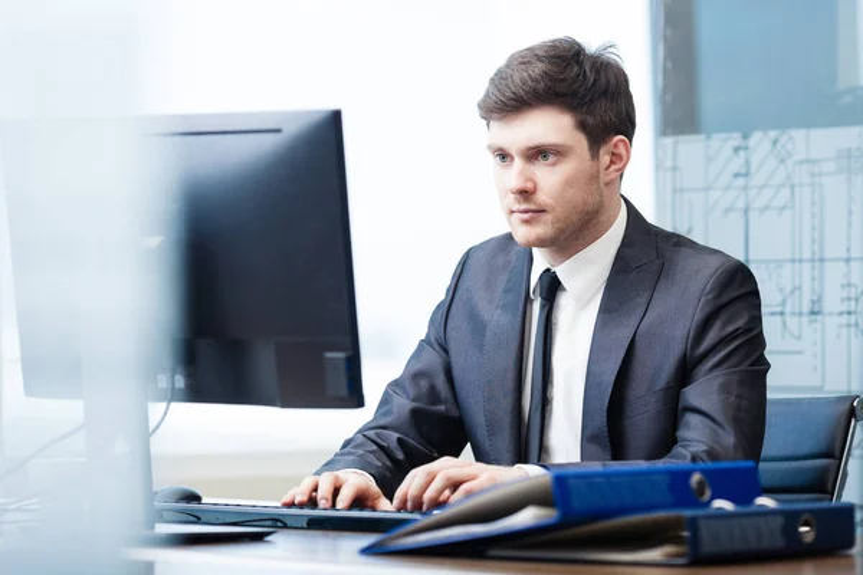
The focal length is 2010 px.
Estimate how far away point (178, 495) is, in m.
2.364
